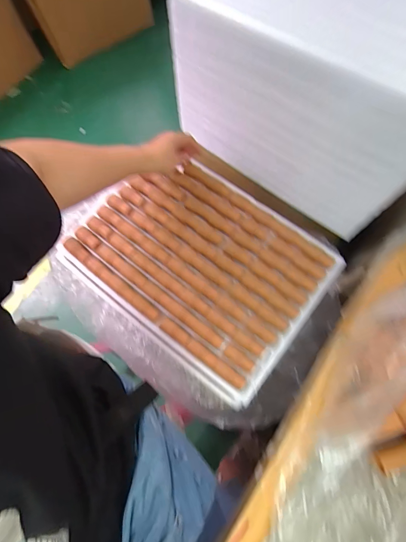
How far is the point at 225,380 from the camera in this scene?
1.677 feet

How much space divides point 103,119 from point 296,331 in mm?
1381

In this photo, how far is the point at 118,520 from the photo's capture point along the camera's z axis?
0.335 m

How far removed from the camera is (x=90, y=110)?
142.6cm

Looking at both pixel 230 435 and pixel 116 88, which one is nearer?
pixel 230 435

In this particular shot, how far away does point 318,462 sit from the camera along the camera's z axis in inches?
10.99

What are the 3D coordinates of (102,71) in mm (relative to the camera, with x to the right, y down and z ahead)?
(-441, -873, 1352)

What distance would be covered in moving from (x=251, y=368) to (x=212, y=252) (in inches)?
8.45

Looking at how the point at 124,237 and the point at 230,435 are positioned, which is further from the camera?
the point at 230,435

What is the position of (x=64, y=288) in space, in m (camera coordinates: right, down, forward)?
(-0.279, 0.035, 0.622)

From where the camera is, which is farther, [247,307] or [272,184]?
[272,184]

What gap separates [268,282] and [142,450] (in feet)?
1.060

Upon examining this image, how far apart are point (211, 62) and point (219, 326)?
0.436m

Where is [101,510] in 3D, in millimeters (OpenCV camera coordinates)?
(-99, 233, 300)

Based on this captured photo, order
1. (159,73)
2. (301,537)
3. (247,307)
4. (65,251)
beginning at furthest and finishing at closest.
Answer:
(159,73) > (65,251) > (247,307) > (301,537)

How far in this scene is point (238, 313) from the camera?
53.4 centimetres

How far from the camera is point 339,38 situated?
24.41 inches

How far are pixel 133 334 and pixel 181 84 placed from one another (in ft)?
1.628

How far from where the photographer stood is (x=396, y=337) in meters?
0.282

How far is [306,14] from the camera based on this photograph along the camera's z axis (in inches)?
23.09

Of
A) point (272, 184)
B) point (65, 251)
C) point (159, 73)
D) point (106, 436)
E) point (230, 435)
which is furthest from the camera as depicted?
point (159, 73)

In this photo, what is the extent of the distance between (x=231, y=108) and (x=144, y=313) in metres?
0.402

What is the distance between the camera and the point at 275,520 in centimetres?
27.3
